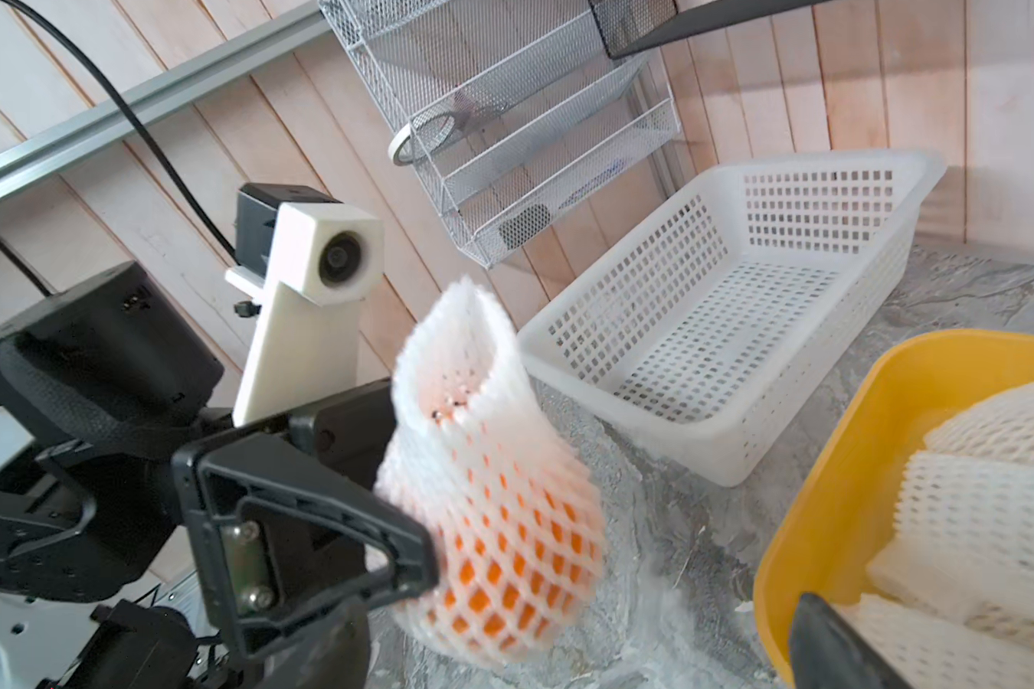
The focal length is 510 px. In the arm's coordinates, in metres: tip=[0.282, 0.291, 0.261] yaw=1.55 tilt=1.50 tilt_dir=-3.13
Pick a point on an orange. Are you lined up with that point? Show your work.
Orange: at (506, 579)
Going straight down, the gripper lands: below the image
Offset right in the image ≈ -0.038 m
Offset up in the image ≈ 0.036 m
Image right, in the arm's axes = (cos(yaw), sin(yaw)) = (cos(1.55), sin(1.55)) = (0.021, 1.000)
Image up, in the arm's axes = (-sin(yaw), cos(yaw)) = (-1.000, 0.021)
Move = offset right × image right + offset up × image up = -0.038 × (0.021, 1.000) + 0.036 × (-1.000, 0.021) = (-0.037, -0.037) m
Target = tip + move = (0.282, 0.291) + (-0.037, -0.037) = (0.245, 0.254) m
Length of the move = √((-0.037)² + (-0.037)²) = 0.052 m
Lined up (within 0.02 m)? 0.052 ≥ 0.02, so no
